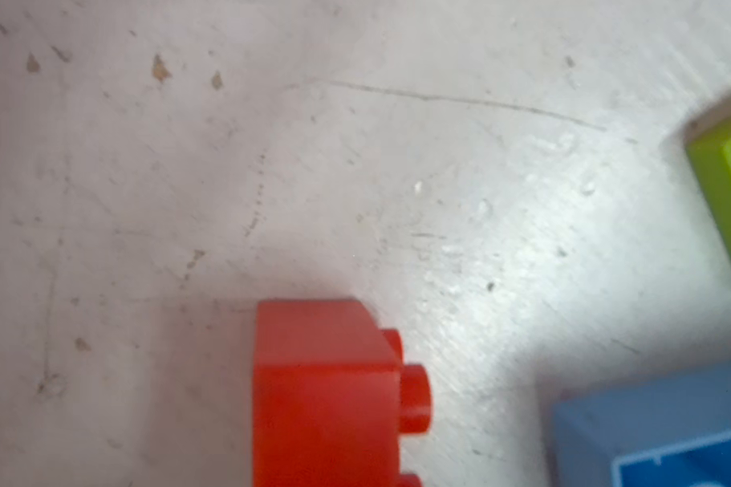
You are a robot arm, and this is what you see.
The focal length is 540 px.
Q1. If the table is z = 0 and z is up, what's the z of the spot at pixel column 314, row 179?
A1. 0.0 centimeters

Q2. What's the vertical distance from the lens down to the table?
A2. 9.6 centimeters

